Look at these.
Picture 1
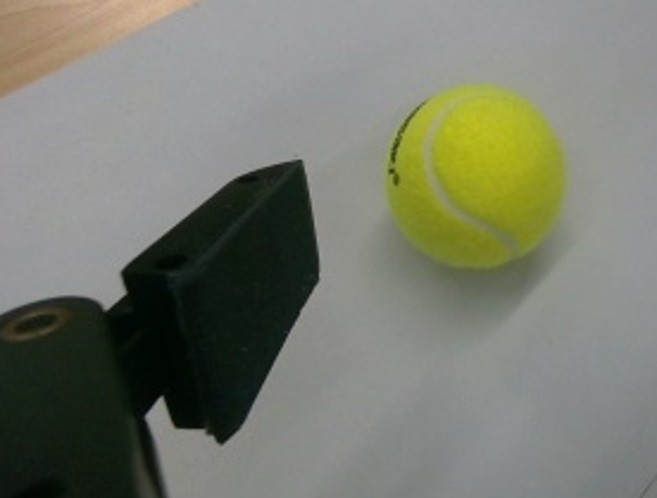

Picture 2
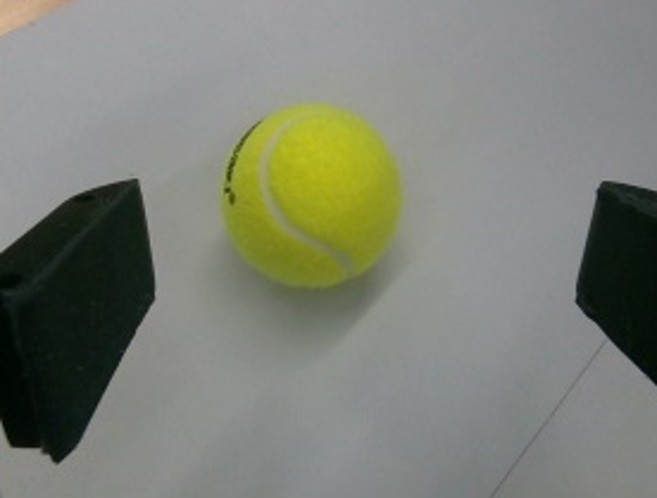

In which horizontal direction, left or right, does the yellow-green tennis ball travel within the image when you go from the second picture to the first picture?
right
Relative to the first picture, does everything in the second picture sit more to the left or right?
left
